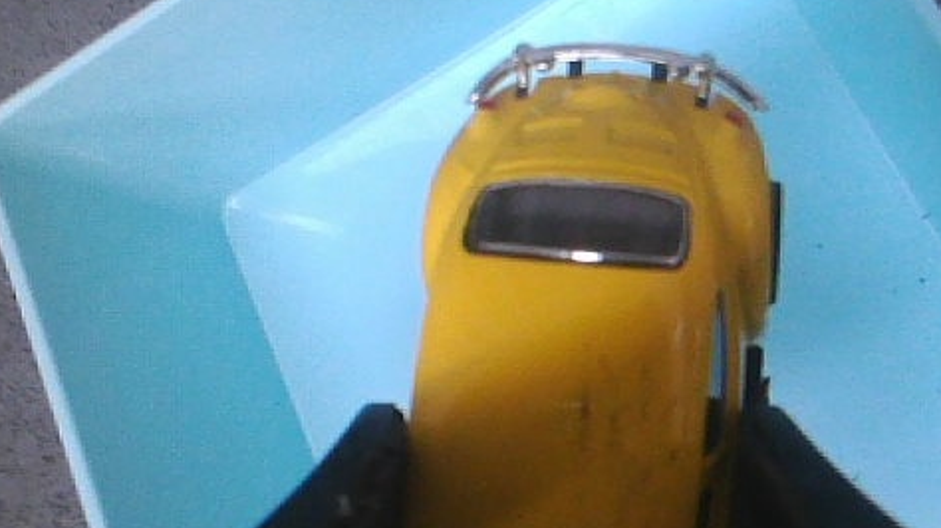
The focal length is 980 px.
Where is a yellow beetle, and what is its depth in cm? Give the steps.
Location: (602, 217)
Opposite edges: (413, 396), (736, 422)
Size in the image = √((736 − 413)² + (422 − 396)²) = 324 px
True size ≈ 3.5 cm
Depth = focal length × true size / size in the image = 980 × 3.5 / 324 = 10.6 cm
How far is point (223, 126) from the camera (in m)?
0.326
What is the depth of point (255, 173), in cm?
36.2
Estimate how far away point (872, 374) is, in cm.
30.0
